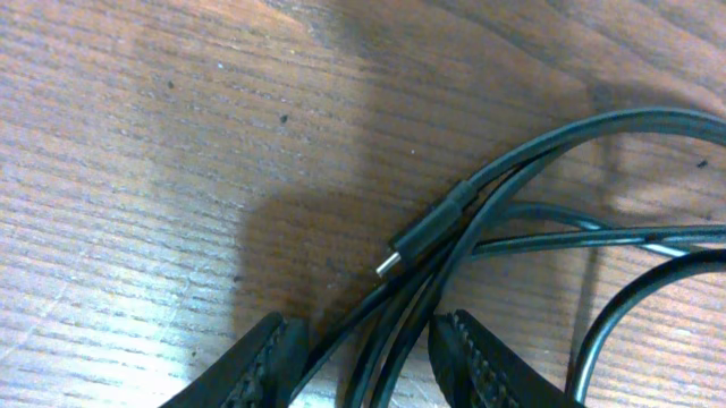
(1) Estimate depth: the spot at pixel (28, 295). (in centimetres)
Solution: That's 9.0 centimeters.
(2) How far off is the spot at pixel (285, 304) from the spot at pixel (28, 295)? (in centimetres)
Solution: Roughly 6.2 centimeters.
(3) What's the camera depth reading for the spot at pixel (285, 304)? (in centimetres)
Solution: That's 9.7 centimeters.
